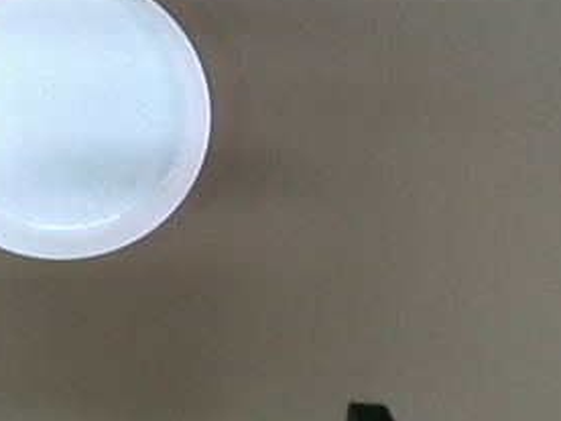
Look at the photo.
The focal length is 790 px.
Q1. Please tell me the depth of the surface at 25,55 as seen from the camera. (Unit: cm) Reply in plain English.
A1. The surface at 25,55 sits 45.7 cm from the camera.

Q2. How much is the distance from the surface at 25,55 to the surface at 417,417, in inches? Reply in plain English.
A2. The actual distance between the surface at 25,55 and the surface at 417,417 is close to 15.0 in.

